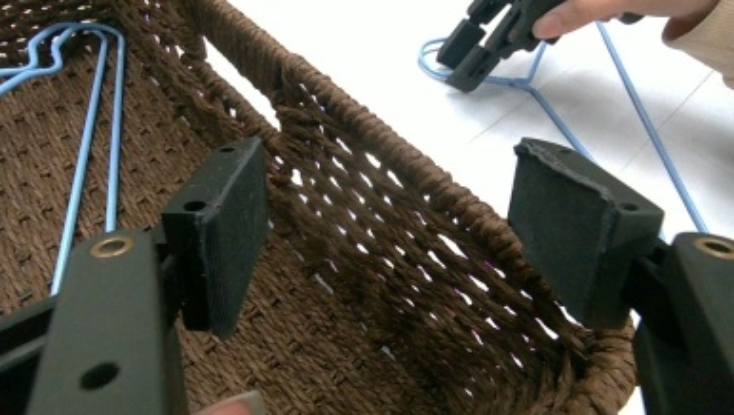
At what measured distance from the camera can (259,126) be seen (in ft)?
0.675

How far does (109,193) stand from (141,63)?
12.4 cm

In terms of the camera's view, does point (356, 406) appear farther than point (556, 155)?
Yes

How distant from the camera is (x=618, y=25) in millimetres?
438

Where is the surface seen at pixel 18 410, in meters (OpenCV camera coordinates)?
(-0.054, 0.032, 0.064)

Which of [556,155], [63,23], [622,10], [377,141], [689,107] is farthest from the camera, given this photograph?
[689,107]

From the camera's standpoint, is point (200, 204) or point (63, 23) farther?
point (63, 23)

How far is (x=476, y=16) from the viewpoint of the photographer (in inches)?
12.90

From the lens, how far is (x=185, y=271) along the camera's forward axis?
0.255 ft

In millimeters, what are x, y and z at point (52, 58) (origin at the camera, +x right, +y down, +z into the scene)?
(-228, -108, 293)

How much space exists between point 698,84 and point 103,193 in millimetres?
504

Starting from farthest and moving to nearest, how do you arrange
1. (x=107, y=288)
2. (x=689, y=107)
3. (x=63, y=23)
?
(x=689, y=107) → (x=63, y=23) → (x=107, y=288)

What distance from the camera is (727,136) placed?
1.146 ft

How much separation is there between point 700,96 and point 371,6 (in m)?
0.318

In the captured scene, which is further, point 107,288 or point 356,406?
point 356,406

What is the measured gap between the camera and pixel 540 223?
0.323 ft

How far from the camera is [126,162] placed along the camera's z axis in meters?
0.253

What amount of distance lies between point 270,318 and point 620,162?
0.280 metres

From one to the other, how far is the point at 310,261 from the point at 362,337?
50mm

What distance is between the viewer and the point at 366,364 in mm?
201

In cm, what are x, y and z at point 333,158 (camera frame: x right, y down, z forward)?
(-1.4, -2.0, 16.7)

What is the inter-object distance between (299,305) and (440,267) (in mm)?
98

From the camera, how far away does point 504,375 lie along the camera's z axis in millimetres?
141
